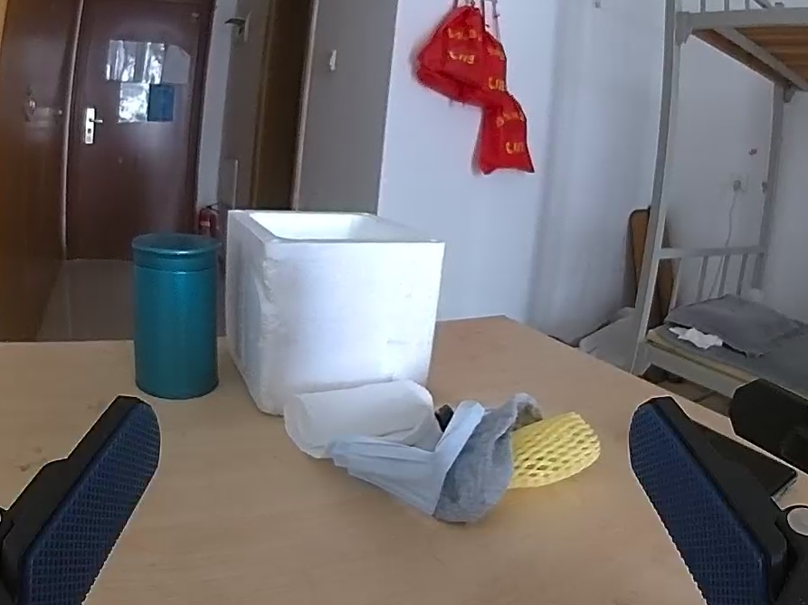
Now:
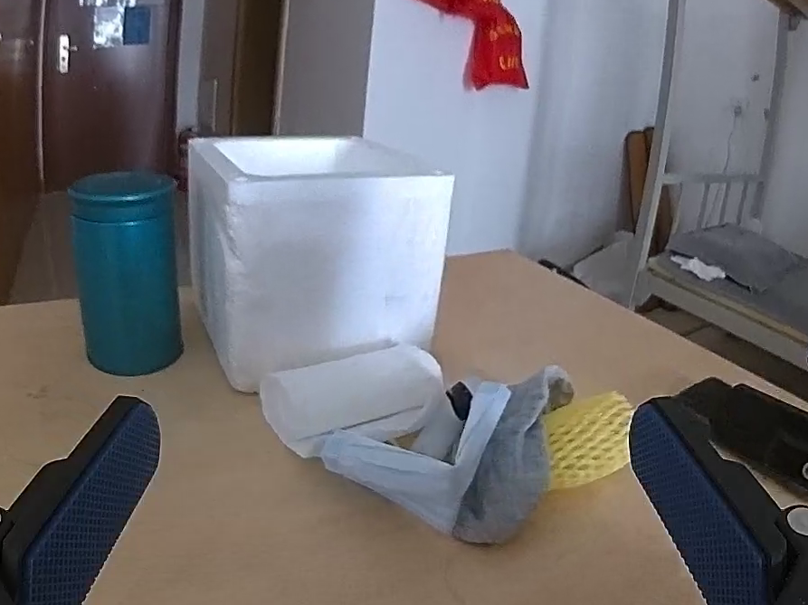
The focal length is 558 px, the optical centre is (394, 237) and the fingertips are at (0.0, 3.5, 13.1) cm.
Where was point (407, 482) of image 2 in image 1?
[399, 468]
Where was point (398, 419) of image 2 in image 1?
[395, 435]
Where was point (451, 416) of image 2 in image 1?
[437, 429]
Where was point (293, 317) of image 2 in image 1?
[312, 353]
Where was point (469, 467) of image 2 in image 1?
[446, 458]
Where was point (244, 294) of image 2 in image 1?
[275, 332]
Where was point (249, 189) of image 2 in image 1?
[281, 248]
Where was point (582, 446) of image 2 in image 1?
[542, 450]
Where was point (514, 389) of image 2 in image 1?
[490, 410]
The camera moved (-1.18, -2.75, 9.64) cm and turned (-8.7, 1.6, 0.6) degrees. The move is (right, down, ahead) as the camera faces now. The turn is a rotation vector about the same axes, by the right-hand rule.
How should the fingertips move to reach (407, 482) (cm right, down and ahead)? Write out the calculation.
In image 1: (399, 468)
Lens distortion: large, but it has little effect on this depth
Without the rotation = (399, 468) rotated by (8.7, -1.6, -0.6) degrees = (385, 374)
Shift in y = 374 - 482 = -108 px
Pixels from centre = 374 - 237 = 137 px
Depth = (focal length * move down - pixels from centre * move ahead) / shift = (558 * (-2.75) - 137 * 9.64) / (-108) = (-1534.5 - 1320.68) / (-108) = -2855.18 / (-108) = 26.4 cm
Right of the camera ~ 0.7 cm
Down from the camera ~ 12.4 cm
From the fingertips = (right, down, depth) - fingertips = (0.7, 12.4, 26.4) - (0.0, 3.5, 13.1) = (0.7, 8.9, 13.3) cm
Between the fingers? no
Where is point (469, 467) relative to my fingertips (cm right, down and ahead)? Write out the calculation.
In image 1: (446, 458)
Lens distortion: large, but it has little effect on this depth
Without the rotation = (446, 458) rotated by (8.7, -1.6, -0.6) degrees = (430, 364)
Shift in y = 364 - 467 = -103 px
Pixels from centre = 364 - 237 = 127 px
Depth = (focal length * move down - pixels from centre * move ahead) / shift = (558 * (-2.75) - 127 * 9.64) / (-103) = (-1534.5 - 1224.28) / (-103) = -2758.78 / (-103) = 26.8 cm
Right of the camera ~ 3.8 cm
Down from the camera ~ 11.8 cm
From the fingertips = (right, down, depth) - fingertips = (3.8, 11.8, 26.8) - (0.0, 3.5, 13.1) = (3.8, 8.3, 13.7) cm
Between the fingers? no
